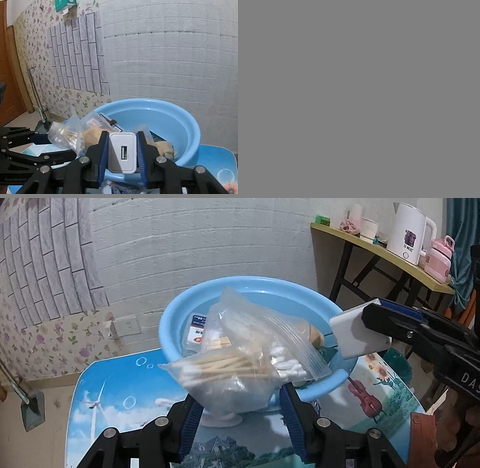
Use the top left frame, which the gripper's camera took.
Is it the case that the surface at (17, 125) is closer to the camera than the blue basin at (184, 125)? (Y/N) N
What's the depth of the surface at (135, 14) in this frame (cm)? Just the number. 62.0
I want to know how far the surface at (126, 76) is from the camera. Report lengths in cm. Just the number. 82.1
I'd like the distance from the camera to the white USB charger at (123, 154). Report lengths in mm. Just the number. 103
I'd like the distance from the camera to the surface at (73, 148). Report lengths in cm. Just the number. 16.6
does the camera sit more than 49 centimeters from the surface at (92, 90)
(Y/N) Y
